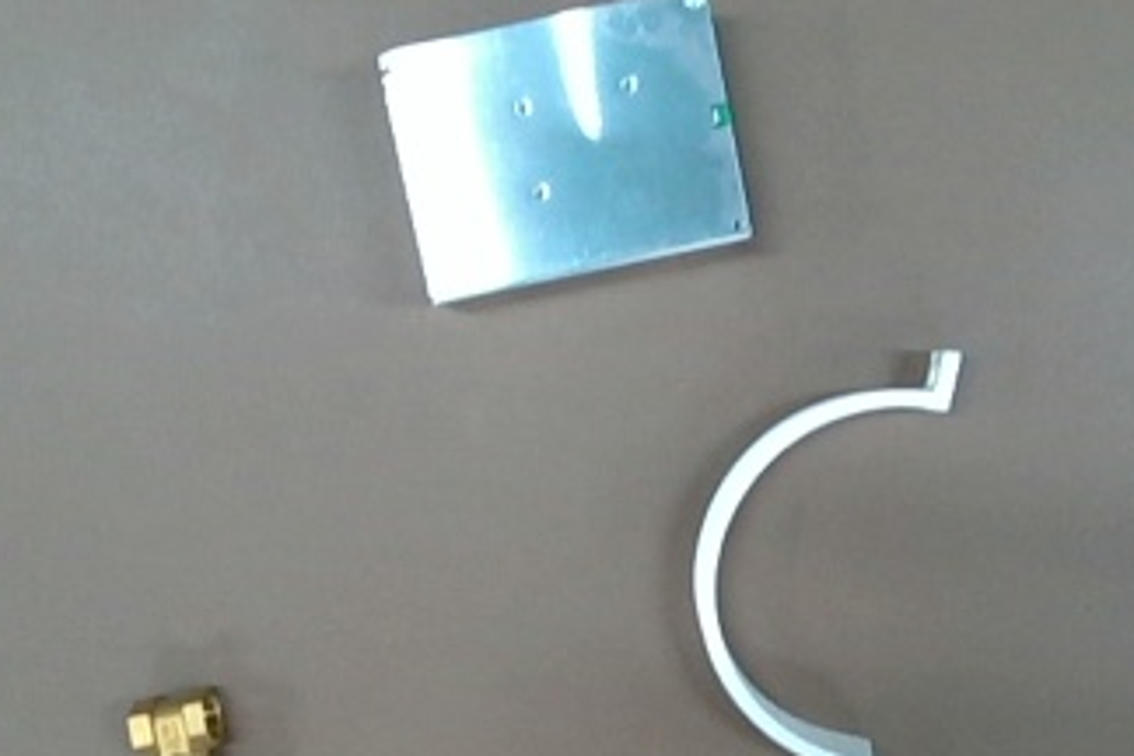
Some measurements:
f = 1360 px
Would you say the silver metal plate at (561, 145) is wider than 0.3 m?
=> Nope
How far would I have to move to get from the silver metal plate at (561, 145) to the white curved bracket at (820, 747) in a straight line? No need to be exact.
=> 27 cm
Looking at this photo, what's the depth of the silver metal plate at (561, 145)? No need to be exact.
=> 53 cm
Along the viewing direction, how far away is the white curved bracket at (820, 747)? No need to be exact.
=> 58 cm
